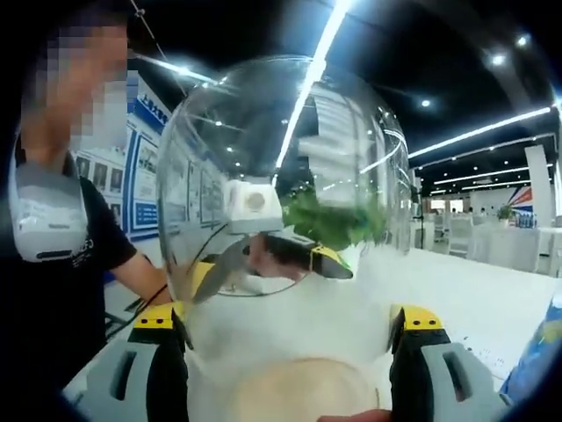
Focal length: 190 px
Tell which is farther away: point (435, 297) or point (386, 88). point (386, 88)
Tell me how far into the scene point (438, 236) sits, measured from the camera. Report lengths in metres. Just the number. 3.58
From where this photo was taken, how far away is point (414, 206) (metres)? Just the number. 3.28
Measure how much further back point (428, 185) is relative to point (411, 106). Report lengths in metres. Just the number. 2.02
